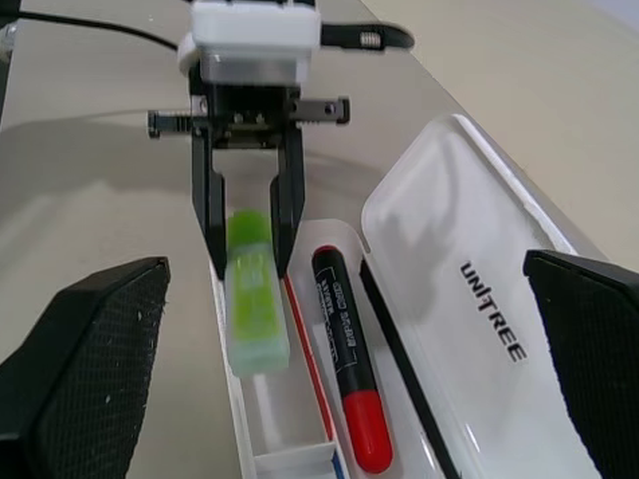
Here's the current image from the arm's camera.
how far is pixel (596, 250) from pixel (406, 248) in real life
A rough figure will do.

8in

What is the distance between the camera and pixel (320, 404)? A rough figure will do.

10in

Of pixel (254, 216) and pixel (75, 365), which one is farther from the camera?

pixel (254, 216)

